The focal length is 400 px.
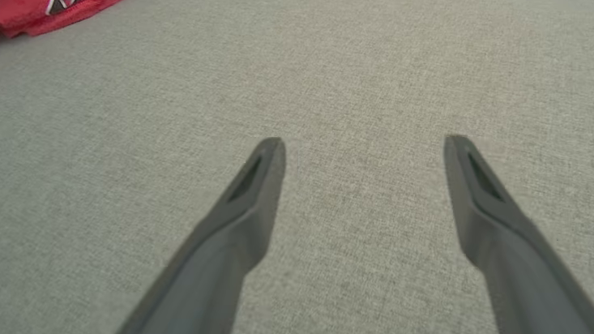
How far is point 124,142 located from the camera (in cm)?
28.2

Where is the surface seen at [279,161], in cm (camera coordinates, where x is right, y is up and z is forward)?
(-0.4, 0.1, 10.1)

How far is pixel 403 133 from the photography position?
24.0cm

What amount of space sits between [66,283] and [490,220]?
8.84 inches

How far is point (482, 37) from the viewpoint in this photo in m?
0.29

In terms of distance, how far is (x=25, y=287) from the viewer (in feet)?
0.77

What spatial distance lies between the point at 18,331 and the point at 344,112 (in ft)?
0.69

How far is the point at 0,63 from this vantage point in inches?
15.21

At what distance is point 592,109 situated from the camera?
0.23 metres

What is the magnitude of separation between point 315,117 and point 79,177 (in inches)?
6.01

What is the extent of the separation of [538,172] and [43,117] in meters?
0.34

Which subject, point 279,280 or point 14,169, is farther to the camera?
point 14,169

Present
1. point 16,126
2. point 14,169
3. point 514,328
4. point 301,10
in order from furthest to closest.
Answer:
point 301,10, point 16,126, point 14,169, point 514,328

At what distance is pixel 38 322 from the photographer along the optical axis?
223 millimetres

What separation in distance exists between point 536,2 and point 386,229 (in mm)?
293

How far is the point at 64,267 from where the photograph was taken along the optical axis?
236mm

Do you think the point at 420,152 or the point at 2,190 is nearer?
the point at 420,152

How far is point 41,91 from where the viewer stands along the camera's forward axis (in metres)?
0.34

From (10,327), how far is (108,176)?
0.09 meters

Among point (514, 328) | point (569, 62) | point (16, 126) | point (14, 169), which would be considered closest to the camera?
point (514, 328)

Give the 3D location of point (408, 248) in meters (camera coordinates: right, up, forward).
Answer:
(0.054, -0.040, 0.196)

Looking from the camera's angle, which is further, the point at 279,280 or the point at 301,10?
the point at 301,10

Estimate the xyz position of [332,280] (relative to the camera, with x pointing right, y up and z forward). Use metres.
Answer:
(0.017, -0.053, 0.196)
